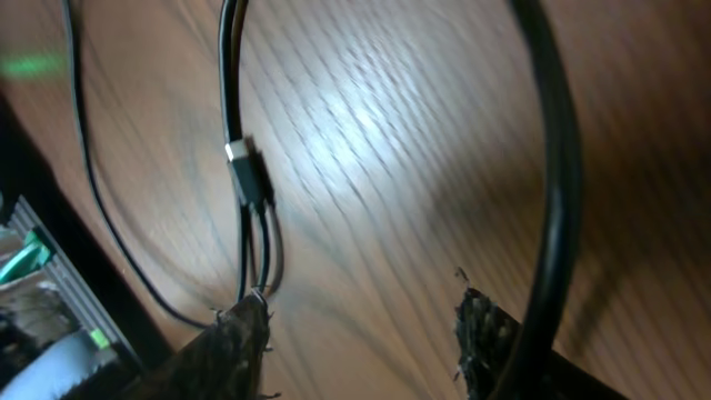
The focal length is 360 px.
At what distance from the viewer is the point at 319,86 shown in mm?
127

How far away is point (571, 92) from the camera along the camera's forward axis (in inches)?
3.65

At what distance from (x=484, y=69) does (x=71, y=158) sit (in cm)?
25.9

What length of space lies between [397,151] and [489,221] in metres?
0.038

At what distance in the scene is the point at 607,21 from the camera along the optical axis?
0.084m

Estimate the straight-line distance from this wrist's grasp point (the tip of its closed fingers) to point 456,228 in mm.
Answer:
52

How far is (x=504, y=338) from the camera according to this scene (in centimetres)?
7.2

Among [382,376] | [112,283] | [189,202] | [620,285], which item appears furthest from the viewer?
[112,283]

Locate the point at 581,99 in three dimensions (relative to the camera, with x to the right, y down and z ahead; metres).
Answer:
(0.059, -0.026, 0.092)

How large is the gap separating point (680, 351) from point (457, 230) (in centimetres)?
7.1

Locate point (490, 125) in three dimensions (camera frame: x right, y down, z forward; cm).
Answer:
(4.0, -2.1, 10.5)

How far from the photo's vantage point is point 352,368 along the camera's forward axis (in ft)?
0.585

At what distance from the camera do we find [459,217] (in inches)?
4.76

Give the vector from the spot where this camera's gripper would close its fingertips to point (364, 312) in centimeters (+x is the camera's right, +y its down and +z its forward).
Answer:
(0.6, 1.6, 6.5)

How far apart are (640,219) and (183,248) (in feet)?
0.693

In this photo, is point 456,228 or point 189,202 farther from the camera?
point 189,202

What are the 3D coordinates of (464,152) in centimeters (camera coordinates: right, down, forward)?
(3.5, -1.4, 11.2)

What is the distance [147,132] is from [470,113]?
161 millimetres

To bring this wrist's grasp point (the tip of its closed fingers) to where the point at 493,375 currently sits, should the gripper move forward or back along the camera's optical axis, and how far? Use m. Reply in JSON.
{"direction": "back", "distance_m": 0.028}

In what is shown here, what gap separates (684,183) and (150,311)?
0.303 m

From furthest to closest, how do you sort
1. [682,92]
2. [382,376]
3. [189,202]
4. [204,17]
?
[189,202] > [382,376] > [204,17] > [682,92]

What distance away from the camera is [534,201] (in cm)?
10.7

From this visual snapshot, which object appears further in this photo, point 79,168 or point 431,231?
point 79,168

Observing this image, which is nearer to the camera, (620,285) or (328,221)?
(620,285)

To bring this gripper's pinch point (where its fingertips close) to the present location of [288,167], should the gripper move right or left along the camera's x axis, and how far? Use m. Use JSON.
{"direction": "left", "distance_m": 0.026}

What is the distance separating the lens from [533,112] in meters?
0.099

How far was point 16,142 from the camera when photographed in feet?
0.845
